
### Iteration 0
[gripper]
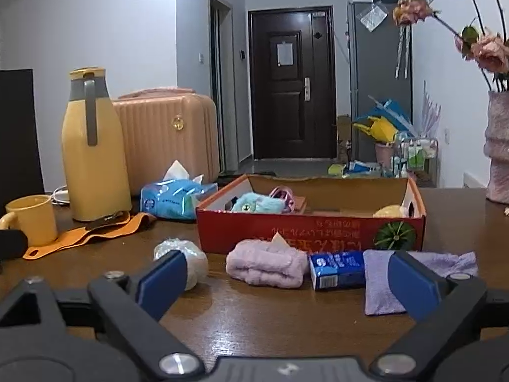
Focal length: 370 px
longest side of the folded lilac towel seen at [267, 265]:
4.1 inches.

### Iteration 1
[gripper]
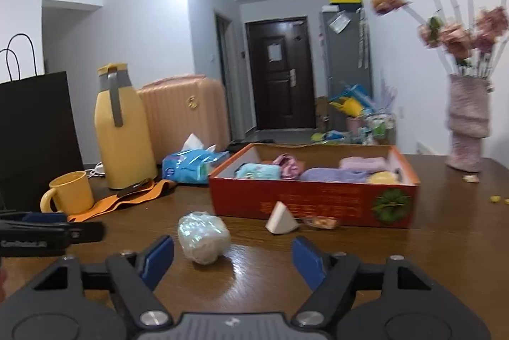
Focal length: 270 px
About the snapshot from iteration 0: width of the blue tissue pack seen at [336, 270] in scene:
2.5 inches.
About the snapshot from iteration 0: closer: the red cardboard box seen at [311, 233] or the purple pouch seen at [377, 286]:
The purple pouch.
